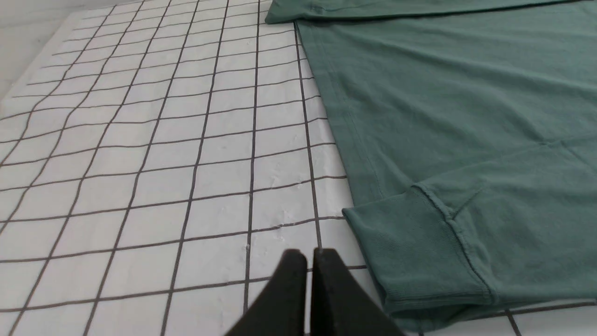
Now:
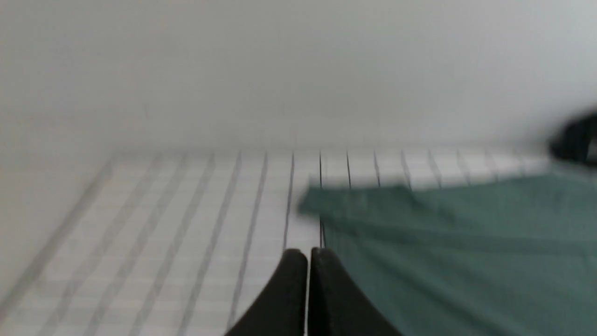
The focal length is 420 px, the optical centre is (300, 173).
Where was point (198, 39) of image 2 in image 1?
out of view
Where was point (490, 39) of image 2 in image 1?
out of view
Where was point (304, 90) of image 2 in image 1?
out of view
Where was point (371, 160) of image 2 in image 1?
out of view
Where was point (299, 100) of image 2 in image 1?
out of view
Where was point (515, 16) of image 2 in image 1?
out of view
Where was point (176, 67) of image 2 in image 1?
out of view
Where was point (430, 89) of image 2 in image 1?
out of view
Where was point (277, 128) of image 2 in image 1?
out of view
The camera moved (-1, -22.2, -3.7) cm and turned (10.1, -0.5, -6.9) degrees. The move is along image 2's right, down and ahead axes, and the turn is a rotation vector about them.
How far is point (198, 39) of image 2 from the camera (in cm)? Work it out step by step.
Match in image 1: out of view, so can't triangulate
Depth ≈ 58.0 cm
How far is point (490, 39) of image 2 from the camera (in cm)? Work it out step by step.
Match in image 1: out of view, so can't triangulate
Depth ≈ 57.5 cm
